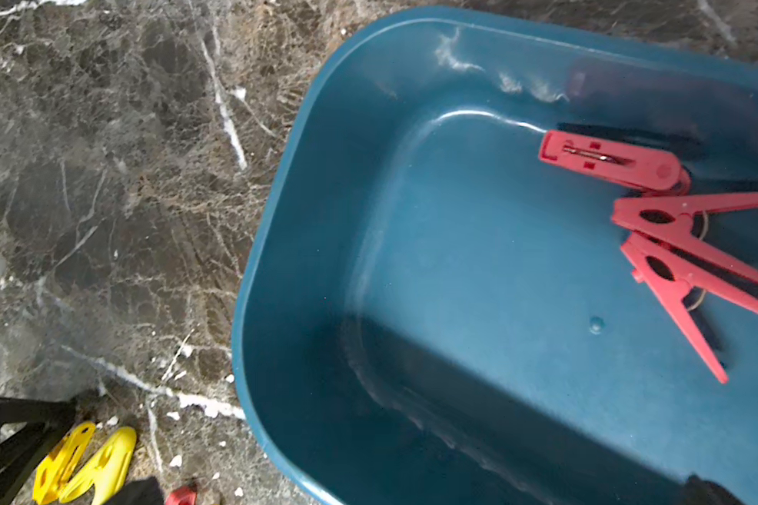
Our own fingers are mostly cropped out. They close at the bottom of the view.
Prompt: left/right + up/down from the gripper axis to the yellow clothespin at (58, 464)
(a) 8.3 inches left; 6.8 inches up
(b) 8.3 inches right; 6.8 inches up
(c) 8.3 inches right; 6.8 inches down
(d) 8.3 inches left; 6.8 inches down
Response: (d)

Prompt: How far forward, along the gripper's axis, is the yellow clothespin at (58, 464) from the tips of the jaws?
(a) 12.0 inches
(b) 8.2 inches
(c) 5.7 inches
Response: (c)

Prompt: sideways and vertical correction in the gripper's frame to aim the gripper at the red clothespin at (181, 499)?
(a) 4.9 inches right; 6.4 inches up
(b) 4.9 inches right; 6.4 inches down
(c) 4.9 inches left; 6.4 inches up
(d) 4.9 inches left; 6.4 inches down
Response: (d)

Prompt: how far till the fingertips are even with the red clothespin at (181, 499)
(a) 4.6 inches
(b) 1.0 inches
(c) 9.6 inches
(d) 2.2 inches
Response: (a)

